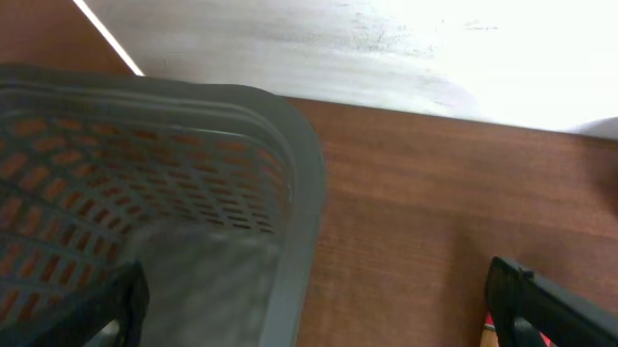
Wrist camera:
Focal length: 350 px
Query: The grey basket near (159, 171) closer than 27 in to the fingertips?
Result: Yes
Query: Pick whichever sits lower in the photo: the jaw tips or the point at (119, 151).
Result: The jaw tips
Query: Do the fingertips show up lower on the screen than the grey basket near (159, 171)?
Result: Yes
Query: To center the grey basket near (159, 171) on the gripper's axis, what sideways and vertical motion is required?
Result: 6.0 in left, 3.4 in down
